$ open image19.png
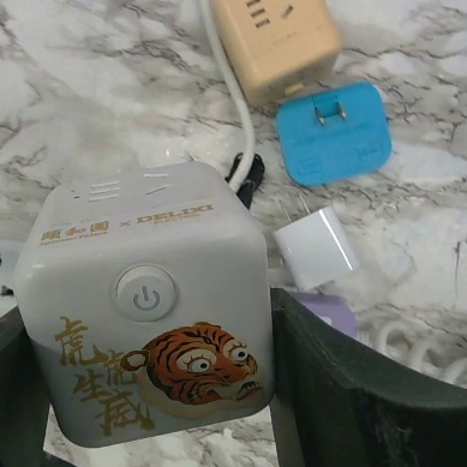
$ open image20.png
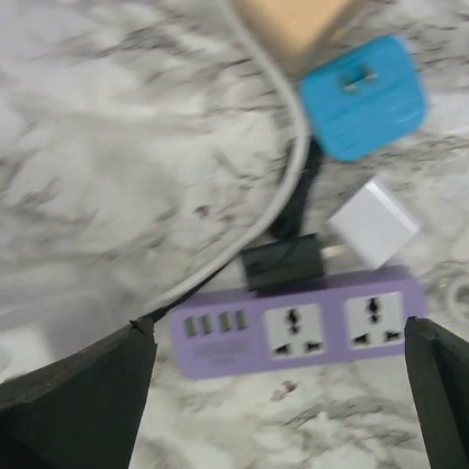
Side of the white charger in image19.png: left.
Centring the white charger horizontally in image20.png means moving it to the left.
